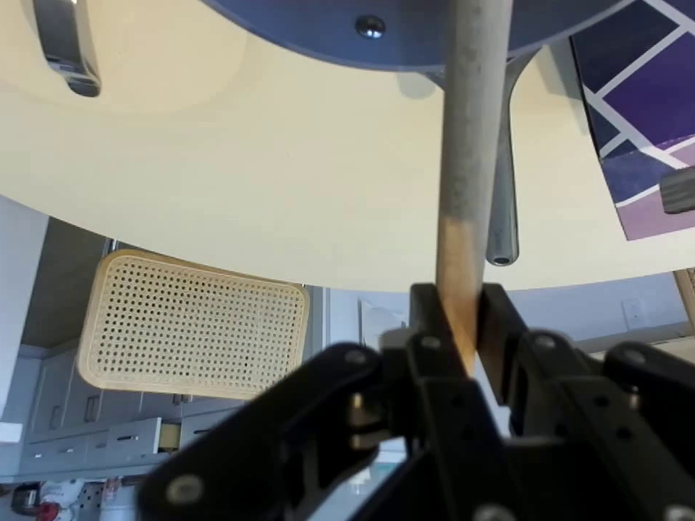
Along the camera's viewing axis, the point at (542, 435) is 10.7 cm out.
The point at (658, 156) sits 27.8 cm from the camera.
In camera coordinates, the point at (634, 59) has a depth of 29.2 cm.
